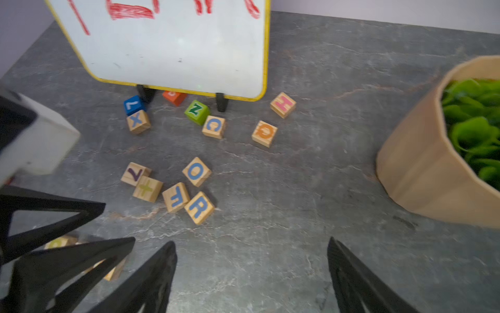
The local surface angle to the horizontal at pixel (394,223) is 0°.
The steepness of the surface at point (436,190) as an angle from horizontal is 83°.
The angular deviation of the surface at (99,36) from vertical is 25°.
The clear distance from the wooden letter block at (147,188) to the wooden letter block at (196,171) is 3.7 cm.
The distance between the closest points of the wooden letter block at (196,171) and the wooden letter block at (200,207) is 1.2 cm.
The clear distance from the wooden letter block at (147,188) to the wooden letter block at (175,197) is 1.3 cm.
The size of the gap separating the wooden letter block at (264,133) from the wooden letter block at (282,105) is 2.2 cm.
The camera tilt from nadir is 22°.
